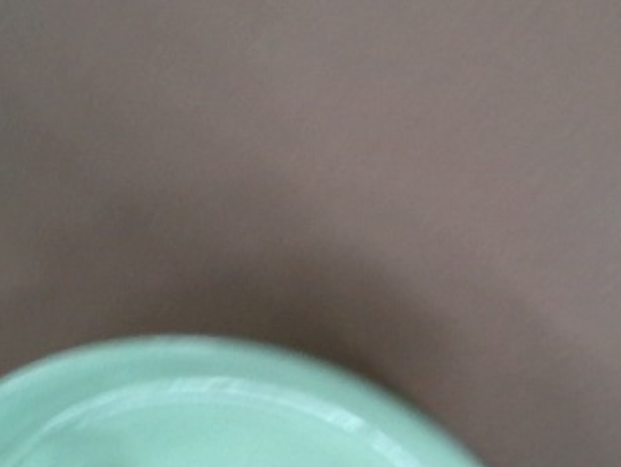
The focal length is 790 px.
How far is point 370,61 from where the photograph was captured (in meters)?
0.20

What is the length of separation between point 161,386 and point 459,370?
8.2 cm

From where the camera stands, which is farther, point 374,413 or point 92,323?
point 92,323

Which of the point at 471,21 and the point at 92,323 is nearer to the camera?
the point at 471,21

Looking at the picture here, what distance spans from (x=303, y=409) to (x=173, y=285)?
0.162 ft

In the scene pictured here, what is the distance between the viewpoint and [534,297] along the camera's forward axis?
20.7 cm

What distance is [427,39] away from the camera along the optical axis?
0.20m

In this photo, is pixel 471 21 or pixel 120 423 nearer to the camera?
pixel 471 21

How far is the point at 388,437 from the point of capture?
0.21m

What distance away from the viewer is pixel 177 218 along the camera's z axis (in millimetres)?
216

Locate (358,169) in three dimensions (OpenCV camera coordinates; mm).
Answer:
(13, -17, 209)

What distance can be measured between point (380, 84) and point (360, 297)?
2.23 inches

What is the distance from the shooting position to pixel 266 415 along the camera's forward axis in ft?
0.71

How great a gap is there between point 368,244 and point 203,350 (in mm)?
52

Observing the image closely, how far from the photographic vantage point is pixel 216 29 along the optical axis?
0.685 ft

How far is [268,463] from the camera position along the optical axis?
21.8 centimetres

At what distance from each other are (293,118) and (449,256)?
55 mm

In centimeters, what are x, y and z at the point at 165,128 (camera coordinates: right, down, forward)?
(-3.8, -2.8, 21.4)

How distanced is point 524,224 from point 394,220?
3.4cm

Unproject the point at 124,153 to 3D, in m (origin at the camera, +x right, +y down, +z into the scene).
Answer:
(-0.050, -0.021, 0.216)

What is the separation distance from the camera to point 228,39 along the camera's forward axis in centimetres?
20.9
